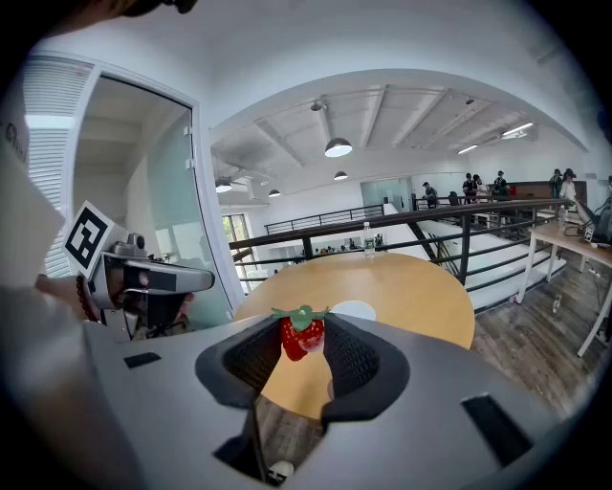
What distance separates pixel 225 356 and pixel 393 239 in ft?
19.360

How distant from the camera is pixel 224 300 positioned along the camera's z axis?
3.768 feet

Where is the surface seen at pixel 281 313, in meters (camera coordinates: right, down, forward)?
(-0.020, 0.058, 0.106)

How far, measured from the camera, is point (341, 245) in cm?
671.9

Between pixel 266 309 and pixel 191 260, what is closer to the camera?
pixel 266 309

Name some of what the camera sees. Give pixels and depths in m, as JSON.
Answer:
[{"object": "strawberry", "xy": [301, 337], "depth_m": 0.097}]

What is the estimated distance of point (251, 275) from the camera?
528.3cm

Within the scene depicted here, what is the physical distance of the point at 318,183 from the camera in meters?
6.458

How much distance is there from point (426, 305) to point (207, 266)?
1.417 m

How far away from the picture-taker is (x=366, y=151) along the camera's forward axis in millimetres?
5612

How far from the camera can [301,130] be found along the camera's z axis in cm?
379.2

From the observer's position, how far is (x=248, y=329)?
78 millimetres

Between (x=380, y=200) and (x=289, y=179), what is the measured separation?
4503 mm

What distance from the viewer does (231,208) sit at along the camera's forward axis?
522.6 centimetres

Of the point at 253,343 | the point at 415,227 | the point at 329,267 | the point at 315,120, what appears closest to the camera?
the point at 253,343

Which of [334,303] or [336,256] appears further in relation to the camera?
[336,256]

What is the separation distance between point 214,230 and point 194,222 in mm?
179

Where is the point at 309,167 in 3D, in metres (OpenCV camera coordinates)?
(0.124, -3.422, 6.219)
